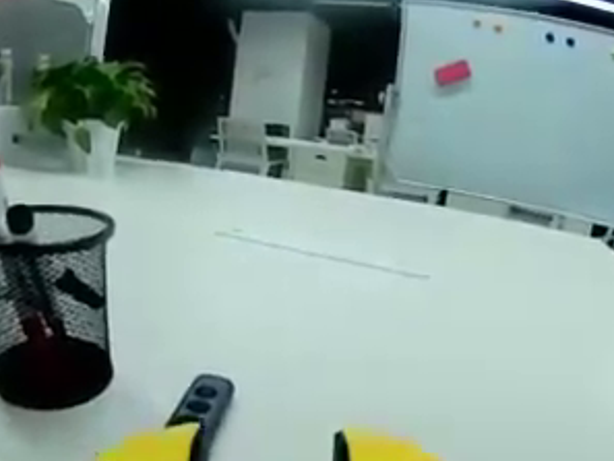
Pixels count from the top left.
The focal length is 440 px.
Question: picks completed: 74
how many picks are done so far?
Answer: 74 picks

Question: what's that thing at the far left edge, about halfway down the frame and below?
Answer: It's a black mesh pen holder with a few items in it.

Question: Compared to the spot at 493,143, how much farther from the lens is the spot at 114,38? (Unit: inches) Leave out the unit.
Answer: 115

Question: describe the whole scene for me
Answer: A white table fills most of the view, with a black mesh cup on the left and a dark remote-like object near the yellow-tipped gripper. Behind it are a potted plant, a white chair, a desk and a tall white cabinet. A whiteboard with a red eraser-like block and some small round magnets stands on the right.

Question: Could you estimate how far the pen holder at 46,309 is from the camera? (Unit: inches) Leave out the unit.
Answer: 7

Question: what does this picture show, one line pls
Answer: A gripper's view across a white table in an office, with a mesh cup and a dark handheld object on it and a whiteboard behind.

